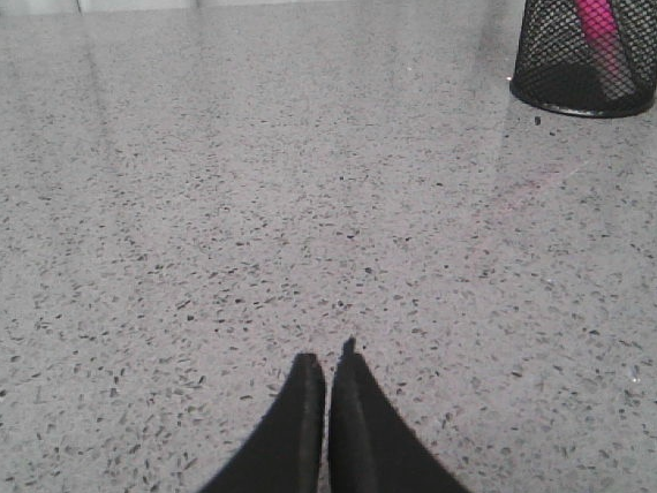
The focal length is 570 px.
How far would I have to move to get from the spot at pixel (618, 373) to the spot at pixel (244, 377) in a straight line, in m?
0.111 metres
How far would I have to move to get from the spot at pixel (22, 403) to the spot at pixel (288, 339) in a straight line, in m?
0.079 metres
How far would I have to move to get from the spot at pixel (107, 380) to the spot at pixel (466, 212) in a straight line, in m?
0.153 metres
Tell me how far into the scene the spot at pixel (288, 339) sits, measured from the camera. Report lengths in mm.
186 millimetres
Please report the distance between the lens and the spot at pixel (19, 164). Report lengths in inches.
11.3 inches
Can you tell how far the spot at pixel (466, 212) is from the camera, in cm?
24.2 centimetres
